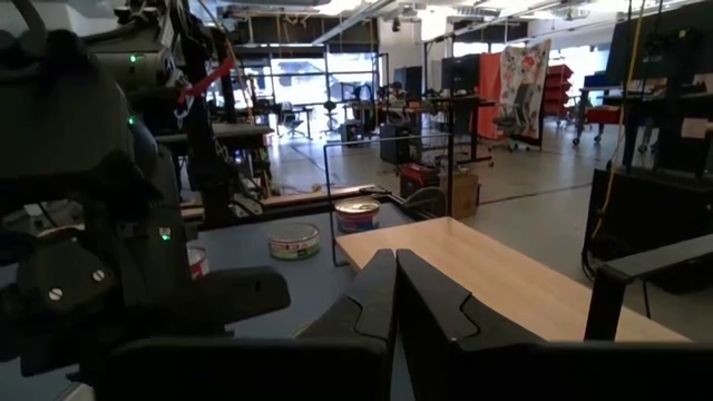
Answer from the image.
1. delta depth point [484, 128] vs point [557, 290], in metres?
4.80 m
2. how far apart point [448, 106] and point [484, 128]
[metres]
1.13 m
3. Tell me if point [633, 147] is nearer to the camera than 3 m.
yes
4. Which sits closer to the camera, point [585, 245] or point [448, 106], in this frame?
point [585, 245]
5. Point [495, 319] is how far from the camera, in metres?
0.06 m
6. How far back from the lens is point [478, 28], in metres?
4.69 m
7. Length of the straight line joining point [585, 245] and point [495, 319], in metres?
2.59 m
